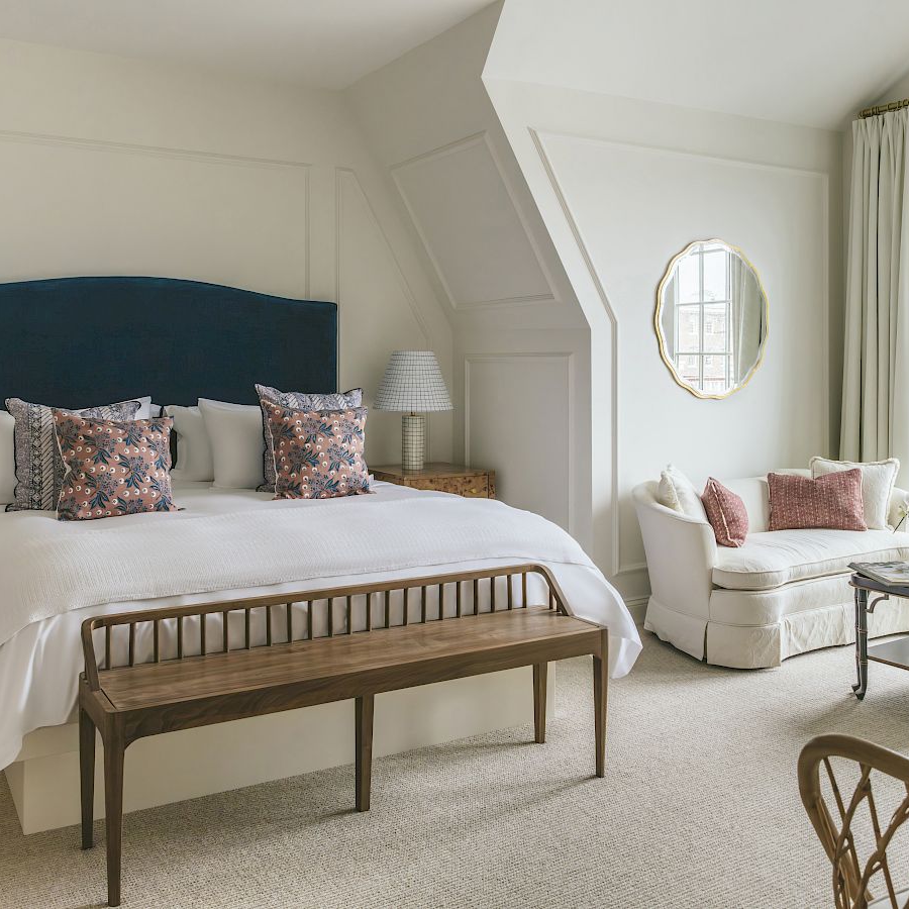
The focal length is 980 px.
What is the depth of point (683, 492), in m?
4.223
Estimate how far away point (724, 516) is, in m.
4.180
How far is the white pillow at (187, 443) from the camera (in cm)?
425.8
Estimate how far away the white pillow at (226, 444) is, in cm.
407.4
